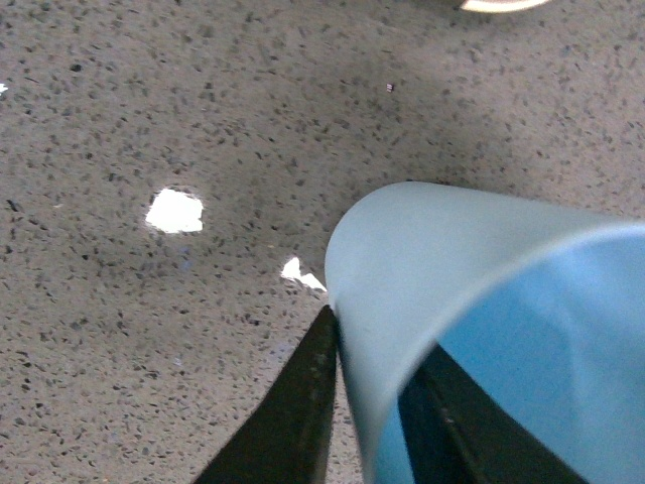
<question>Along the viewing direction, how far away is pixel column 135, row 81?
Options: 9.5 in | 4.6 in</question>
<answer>4.6 in</answer>
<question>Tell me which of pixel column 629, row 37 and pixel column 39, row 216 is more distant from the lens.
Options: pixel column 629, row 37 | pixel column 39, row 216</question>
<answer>pixel column 629, row 37</answer>
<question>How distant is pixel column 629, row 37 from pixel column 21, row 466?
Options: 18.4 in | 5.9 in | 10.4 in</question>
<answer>10.4 in</answer>
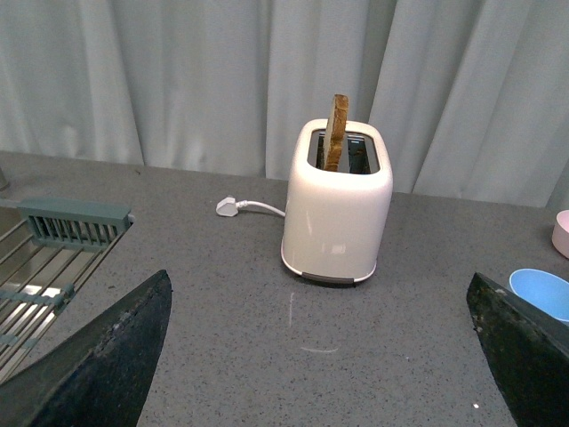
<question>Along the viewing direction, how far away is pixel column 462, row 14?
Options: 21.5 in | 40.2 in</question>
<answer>21.5 in</answer>
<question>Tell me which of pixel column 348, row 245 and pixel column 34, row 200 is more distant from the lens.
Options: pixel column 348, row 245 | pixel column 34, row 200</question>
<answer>pixel column 34, row 200</answer>
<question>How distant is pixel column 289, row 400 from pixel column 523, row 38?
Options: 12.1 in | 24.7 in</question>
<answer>24.7 in</answer>
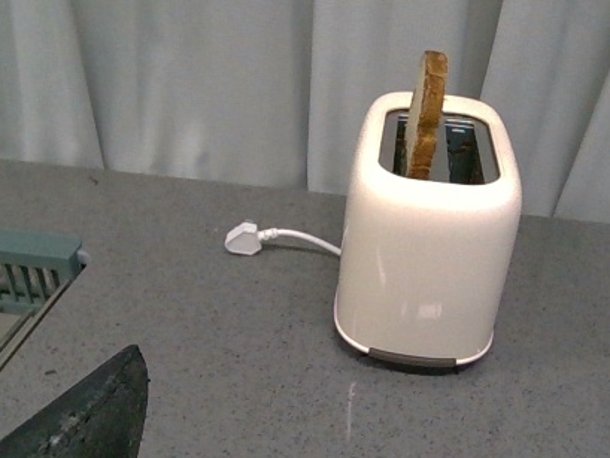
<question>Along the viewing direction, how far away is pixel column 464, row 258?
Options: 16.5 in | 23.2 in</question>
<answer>16.5 in</answer>
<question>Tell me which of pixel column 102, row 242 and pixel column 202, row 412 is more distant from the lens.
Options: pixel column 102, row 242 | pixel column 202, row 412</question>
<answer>pixel column 102, row 242</answer>
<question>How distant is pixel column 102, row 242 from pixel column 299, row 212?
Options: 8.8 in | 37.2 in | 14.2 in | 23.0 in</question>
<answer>8.8 in</answer>
